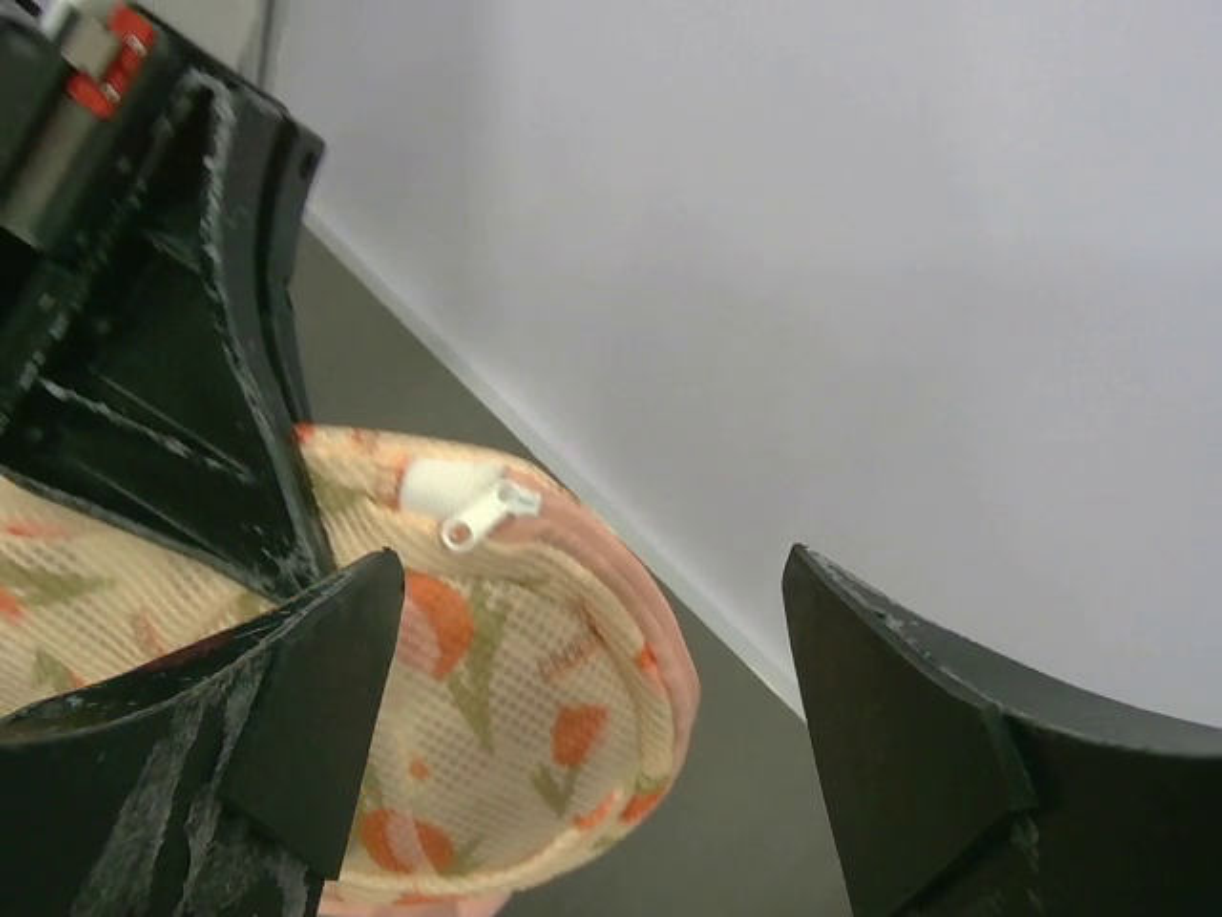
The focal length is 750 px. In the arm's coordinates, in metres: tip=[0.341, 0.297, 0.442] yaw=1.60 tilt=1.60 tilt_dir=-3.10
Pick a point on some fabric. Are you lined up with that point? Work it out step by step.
Fabric: at (531, 736)
Going straight down, the gripper lands at: (467, 710)
Offset right in the image ≈ 0.021 m
Offset up in the image ≈ 0.000 m
Image right, in the arm's axes = (cos(yaw), sin(yaw)) = (cos(1.60), sin(1.60)) = (-0.029, 1.000)
Image up, in the arm's axes = (-sin(yaw), cos(yaw)) = (-1.000, -0.029)
Move = offset right · image right + offset up · image up = 0.021 · (-0.029, 1.000) + 0.000 · (-1.000, -0.029) = (-0.001, 0.021) m
Target = tip + move = (0.341, 0.297) + (-0.001, 0.021) = (0.340, 0.318) m
Length of the move = √((-0.001)² + 0.021²) = 0.021 m
Lined up (within 0.02 m)? 0.021 ≥ 0.02, so no
